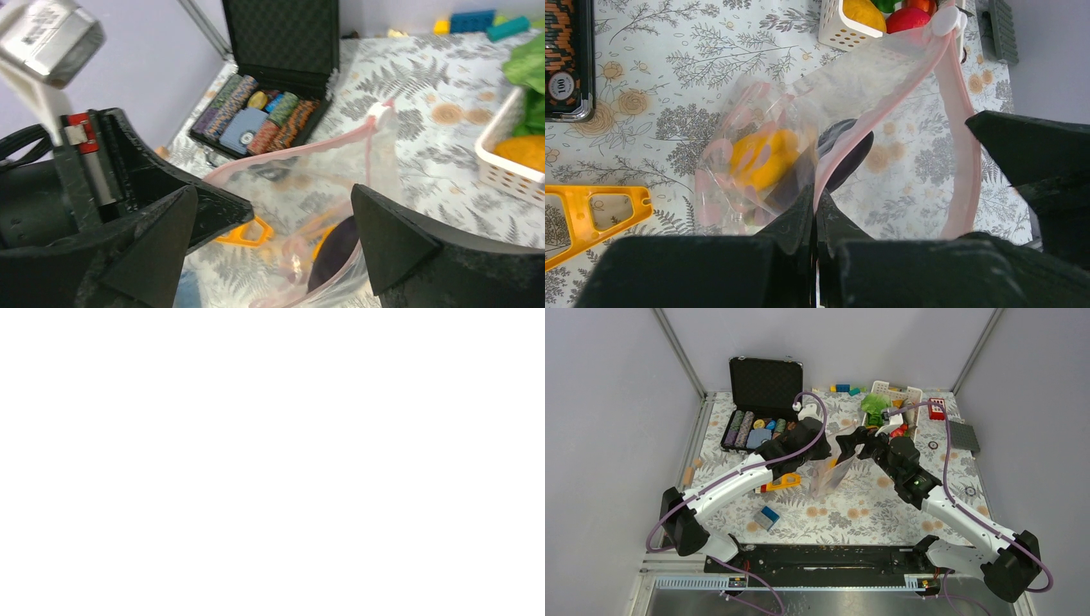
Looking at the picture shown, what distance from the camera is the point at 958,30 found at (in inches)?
5.69

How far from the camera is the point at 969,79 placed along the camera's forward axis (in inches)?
20.98

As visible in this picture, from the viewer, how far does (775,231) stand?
84mm

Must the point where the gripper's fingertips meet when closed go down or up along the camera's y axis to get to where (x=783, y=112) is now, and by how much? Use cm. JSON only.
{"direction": "up", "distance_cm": 7.6}

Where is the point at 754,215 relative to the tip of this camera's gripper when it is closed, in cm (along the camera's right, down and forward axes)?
(-8.0, 5.5, 20.1)

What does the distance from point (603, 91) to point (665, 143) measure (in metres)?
0.08

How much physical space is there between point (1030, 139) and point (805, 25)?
1.107 feet

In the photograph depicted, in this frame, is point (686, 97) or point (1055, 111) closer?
point (686, 97)

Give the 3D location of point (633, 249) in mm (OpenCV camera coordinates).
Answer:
(-23, 11, 33)

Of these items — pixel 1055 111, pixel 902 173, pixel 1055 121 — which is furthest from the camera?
pixel 1055 111

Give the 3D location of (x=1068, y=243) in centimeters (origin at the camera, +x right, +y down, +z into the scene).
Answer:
(13.3, 4.6, 14.6)

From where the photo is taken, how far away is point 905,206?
457mm

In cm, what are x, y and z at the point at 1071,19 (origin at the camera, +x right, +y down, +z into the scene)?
(47.1, -25.8, 51.2)

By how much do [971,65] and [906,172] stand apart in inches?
10.47

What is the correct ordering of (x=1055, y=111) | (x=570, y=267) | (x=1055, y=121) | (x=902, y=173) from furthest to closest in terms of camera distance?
(x=1055, y=111) → (x=902, y=173) → (x=570, y=267) → (x=1055, y=121)

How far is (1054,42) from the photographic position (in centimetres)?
54.1

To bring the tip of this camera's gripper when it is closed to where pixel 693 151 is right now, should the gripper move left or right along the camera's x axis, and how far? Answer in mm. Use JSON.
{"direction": "left", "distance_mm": 148}

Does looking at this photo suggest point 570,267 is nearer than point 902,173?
Yes

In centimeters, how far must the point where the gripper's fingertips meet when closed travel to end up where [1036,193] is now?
13.0

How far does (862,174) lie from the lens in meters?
0.43

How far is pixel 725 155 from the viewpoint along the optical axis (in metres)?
0.33

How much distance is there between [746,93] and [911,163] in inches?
11.37

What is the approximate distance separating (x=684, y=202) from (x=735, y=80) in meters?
0.16

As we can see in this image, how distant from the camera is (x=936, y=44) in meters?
0.15

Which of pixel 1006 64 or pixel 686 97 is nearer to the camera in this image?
pixel 686 97

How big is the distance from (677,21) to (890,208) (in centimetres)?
39.6

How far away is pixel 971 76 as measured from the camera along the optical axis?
0.54m
